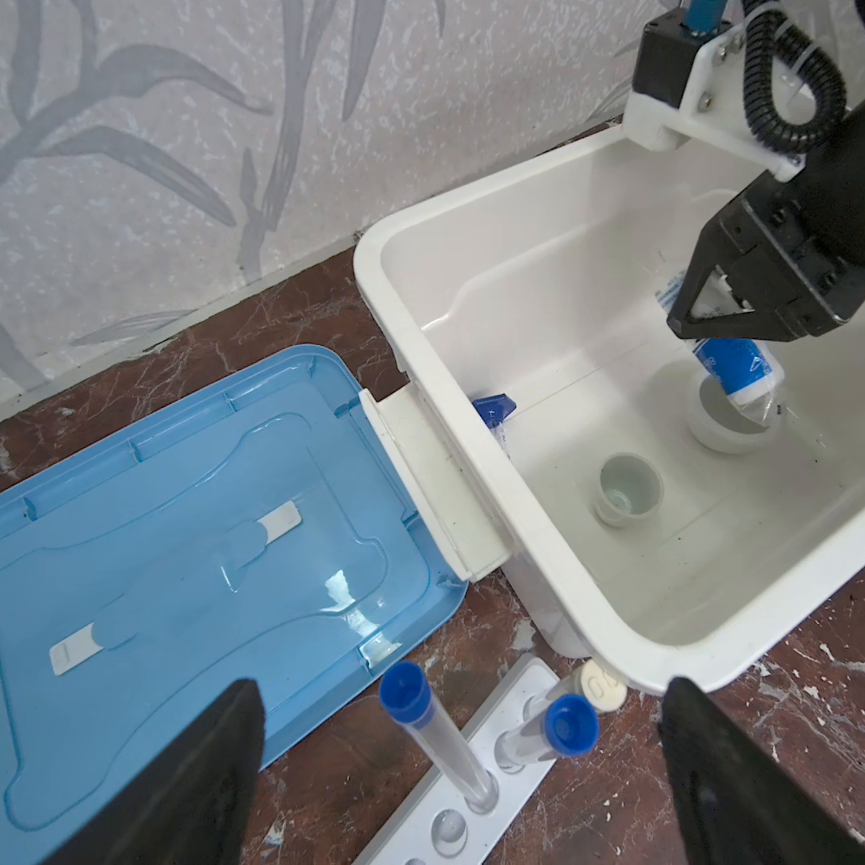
Prompt: To drop the white bowl at [719, 431] out of the shot soonest, which way should the camera pan, left or right?
Response: left

Prompt: If one arm comes in from the left edge of the photo and another from the right, which arm is nearer to the white bowl at [719, 431], right or left?
Response: right

Prompt: To push the white blue-labelled bottle at [740, 366] out of the shot without it ever being centred, should the camera turn right or left?
Response: left

